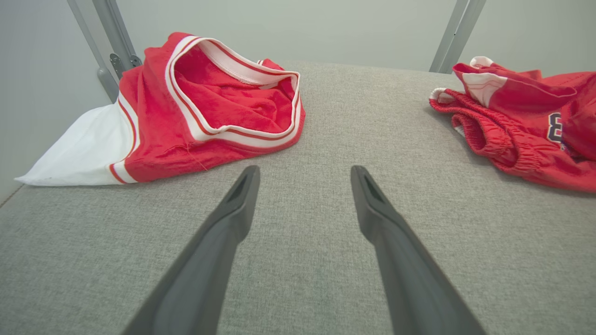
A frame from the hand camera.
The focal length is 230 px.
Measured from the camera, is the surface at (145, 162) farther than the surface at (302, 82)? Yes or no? no
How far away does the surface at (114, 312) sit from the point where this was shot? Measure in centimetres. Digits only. 13.4
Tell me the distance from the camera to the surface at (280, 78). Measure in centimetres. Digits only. 25.7
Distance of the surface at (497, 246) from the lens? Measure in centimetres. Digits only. 16.4
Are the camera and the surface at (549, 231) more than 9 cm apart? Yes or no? yes
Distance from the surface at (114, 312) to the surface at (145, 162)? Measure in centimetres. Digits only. 10.2
